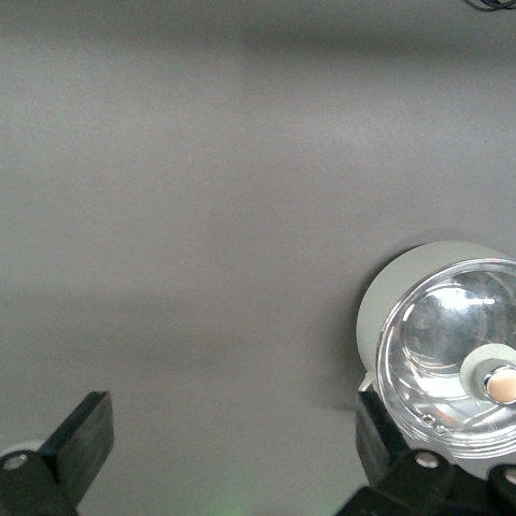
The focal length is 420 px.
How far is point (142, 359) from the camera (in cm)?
63.5
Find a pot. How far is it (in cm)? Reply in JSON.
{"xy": [492, 348], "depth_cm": 44.2}
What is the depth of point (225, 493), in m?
0.673
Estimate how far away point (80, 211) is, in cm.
59.8
